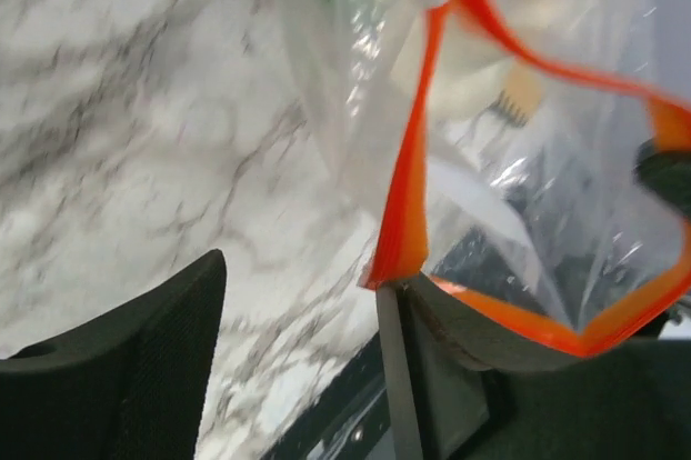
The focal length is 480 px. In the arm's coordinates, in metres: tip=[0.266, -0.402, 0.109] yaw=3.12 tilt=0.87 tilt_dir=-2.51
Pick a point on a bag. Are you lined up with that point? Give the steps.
Bag: at (480, 123)
Going straight down, the gripper lands at: (160, 182)
Offset right in the image: about 0.263 m
Offset up in the image: about -0.016 m, ignoring height (the point only appears above the landing spot because of the viewpoint)
Image right, in the arm's axes = (cos(yaw), sin(yaw)) = (cos(3.12), sin(3.12)) = (-1.000, 0.022)
Image up, in the arm's axes = (-sin(yaw), cos(yaw)) = (-0.022, -1.000)
Move = offset right * image right + offset up * image up = 0.263 * (-1.000, 0.022) + (-0.016) * (-0.022, -1.000) = (-0.263, 0.022) m
Goal = tip + move = (0.266, -0.402) + (-0.263, 0.022) = (0.003, -0.380) m
Distance to move = sqrt((-0.263)^2 + 0.022^2) = 0.264 m
Lined up (within 0.02 m)? 0.264 >= 0.02, so no
